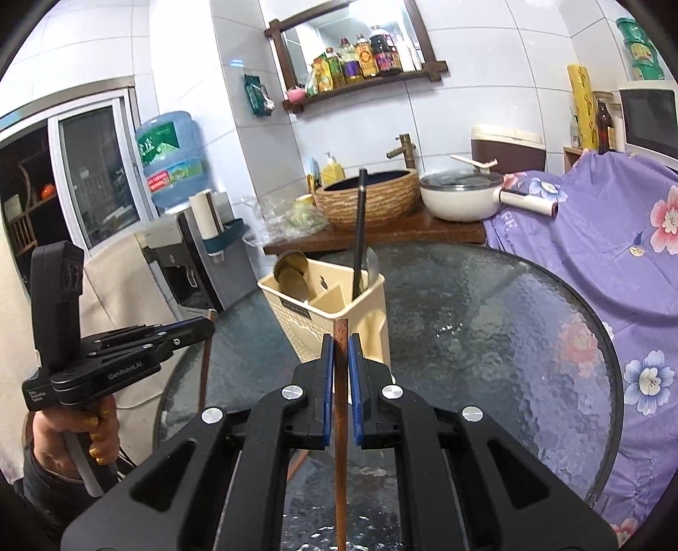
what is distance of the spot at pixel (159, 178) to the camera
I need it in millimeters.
782 mm

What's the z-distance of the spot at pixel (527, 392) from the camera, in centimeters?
22.8 cm

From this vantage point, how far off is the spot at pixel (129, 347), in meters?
0.131 m

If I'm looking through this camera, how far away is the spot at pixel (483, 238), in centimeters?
65.9 cm

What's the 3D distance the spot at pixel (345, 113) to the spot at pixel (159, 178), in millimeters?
856 mm

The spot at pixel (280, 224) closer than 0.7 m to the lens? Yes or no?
No

